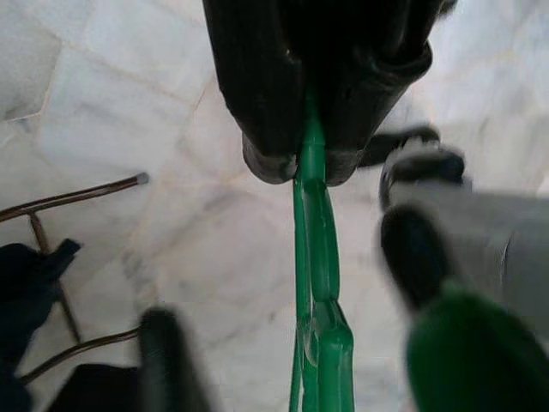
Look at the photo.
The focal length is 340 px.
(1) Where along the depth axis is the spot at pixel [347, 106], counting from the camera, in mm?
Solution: ~63 mm.
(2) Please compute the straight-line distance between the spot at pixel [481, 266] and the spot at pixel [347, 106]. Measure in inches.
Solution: ~8.4 in.
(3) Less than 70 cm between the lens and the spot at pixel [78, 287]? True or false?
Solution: False.
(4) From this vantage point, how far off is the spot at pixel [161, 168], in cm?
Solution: ~75.0 cm.
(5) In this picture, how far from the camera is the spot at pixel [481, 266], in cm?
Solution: ~22.6 cm.
